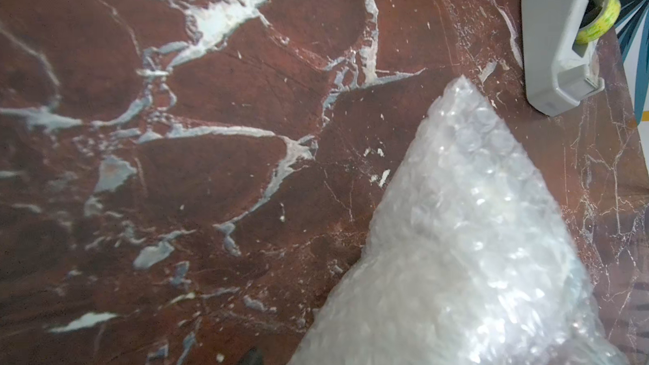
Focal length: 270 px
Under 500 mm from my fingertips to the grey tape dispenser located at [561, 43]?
Yep

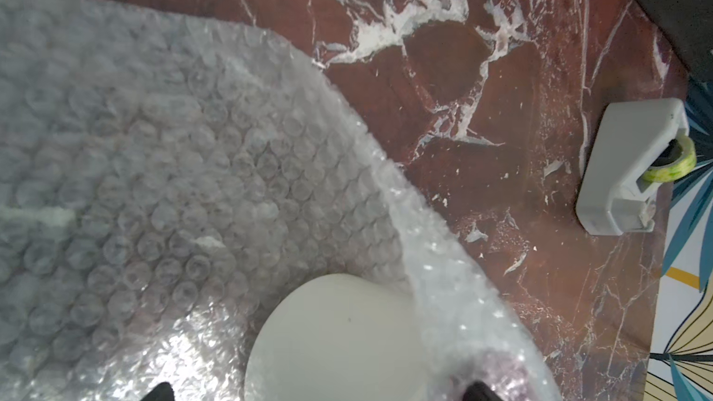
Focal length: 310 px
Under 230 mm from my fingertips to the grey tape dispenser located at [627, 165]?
Nope

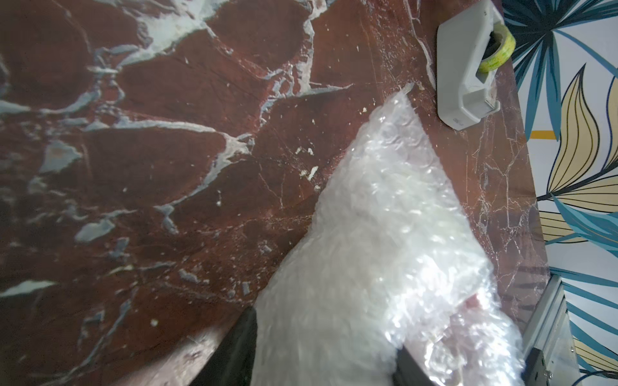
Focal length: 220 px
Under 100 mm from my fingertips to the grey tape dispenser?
Nope

